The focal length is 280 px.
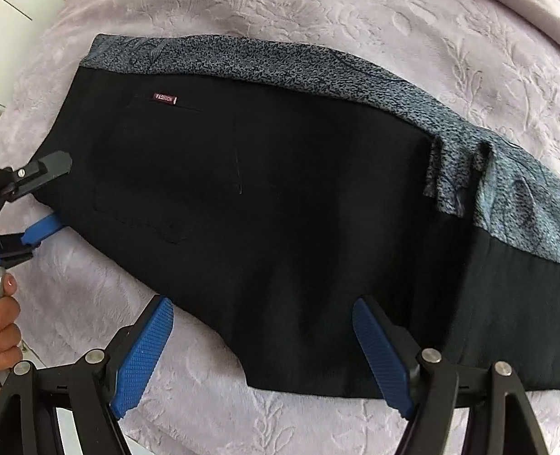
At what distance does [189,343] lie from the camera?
0.563 ft

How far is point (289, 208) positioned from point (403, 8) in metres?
0.21

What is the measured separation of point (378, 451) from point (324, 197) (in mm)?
185

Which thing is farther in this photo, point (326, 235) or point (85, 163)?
point (85, 163)

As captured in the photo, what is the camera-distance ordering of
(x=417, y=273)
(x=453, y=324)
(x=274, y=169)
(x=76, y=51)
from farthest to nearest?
1. (x=76, y=51)
2. (x=274, y=169)
3. (x=417, y=273)
4. (x=453, y=324)

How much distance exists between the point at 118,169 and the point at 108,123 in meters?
0.05

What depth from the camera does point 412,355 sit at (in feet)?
0.24

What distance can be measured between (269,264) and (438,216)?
10.3 cm

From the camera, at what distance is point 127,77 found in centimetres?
19.6

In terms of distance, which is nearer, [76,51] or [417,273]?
[417,273]

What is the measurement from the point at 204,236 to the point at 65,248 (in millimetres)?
141

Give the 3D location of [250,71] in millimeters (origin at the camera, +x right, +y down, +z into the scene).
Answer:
(-19, -108, 172)

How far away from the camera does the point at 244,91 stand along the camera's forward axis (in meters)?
0.18

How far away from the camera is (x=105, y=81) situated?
19.8 cm

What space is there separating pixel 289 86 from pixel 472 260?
15.1cm

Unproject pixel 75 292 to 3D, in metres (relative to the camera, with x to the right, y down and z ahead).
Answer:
(-0.174, 0.057, 0.188)

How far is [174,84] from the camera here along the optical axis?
7.42 inches

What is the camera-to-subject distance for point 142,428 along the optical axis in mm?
170

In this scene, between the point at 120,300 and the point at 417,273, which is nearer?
the point at 417,273

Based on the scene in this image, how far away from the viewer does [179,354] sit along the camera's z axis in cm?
17.2

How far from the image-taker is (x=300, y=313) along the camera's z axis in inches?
6.15

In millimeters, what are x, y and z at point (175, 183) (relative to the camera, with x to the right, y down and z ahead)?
(-72, -31, 184)

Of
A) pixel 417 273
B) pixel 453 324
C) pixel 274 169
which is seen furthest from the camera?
pixel 274 169
